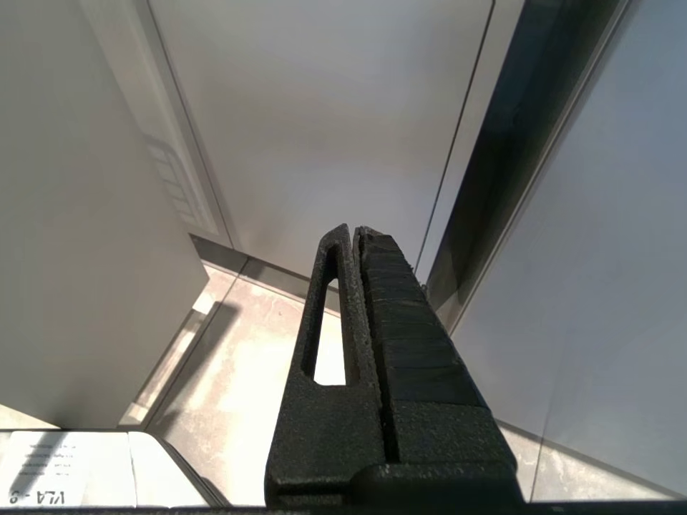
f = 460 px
1. What's the distance to point (203,162) from the camera position?
About 62.0 centimeters from the camera.
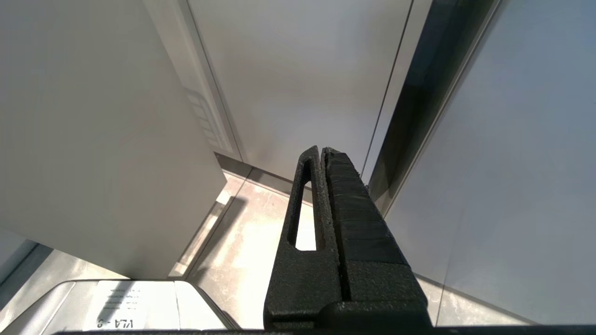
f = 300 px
2. What's the distance to point (92,295) from the camera position?
About 51.0 centimeters from the camera.
